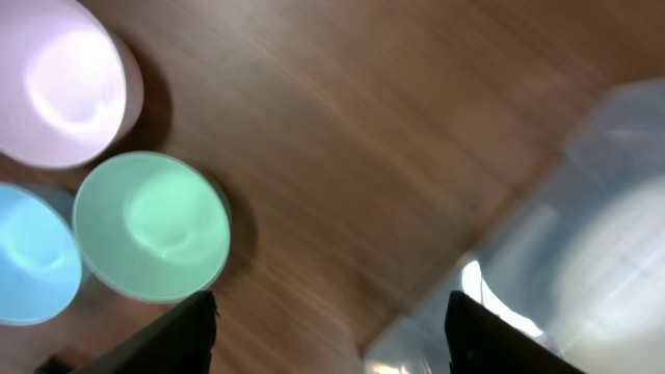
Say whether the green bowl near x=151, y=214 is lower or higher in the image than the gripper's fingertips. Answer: higher
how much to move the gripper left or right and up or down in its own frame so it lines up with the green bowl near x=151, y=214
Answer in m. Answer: left: 0.159 meters; down: 0.078 meters
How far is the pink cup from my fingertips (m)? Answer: 0.296 meters
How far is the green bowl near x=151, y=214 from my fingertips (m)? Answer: 0.255 meters
